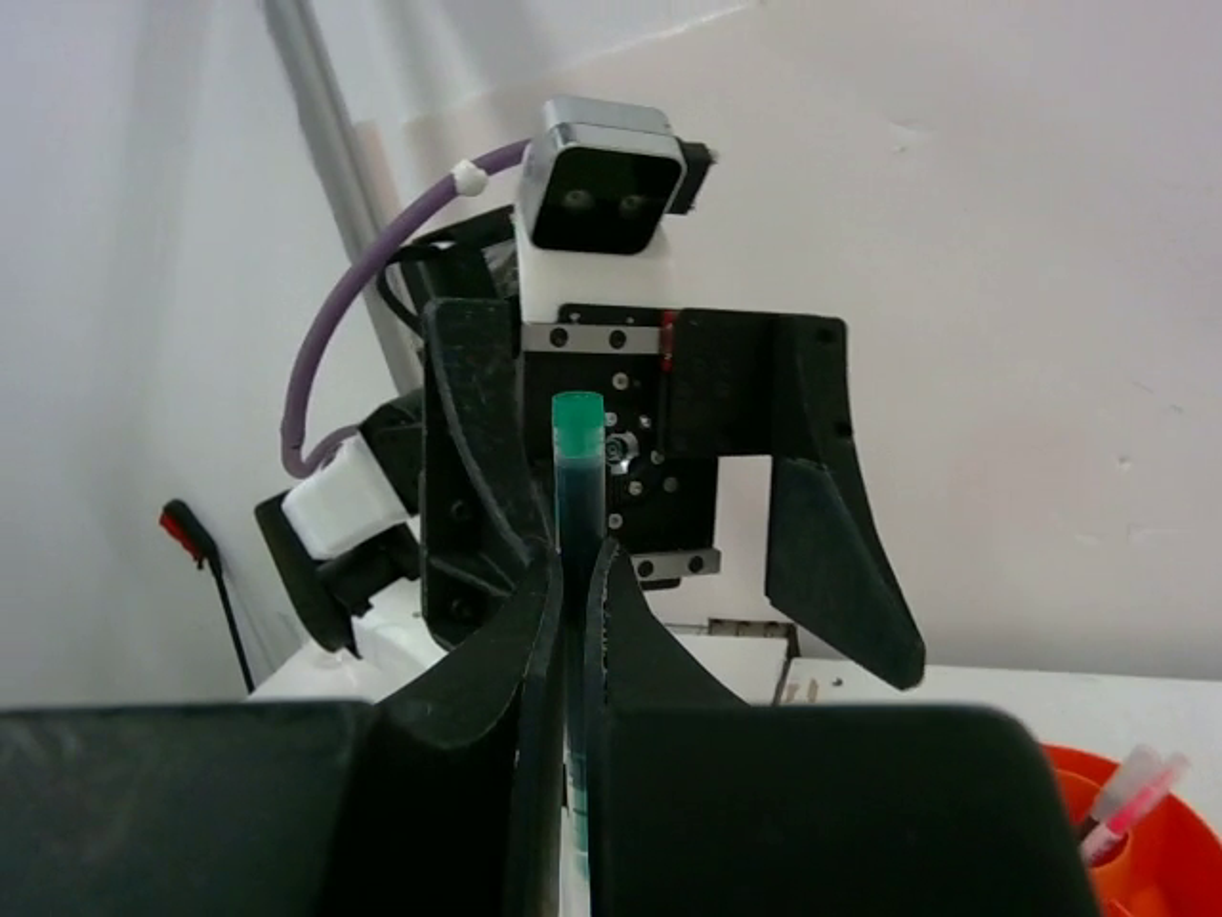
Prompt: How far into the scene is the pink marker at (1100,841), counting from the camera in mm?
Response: 362 mm

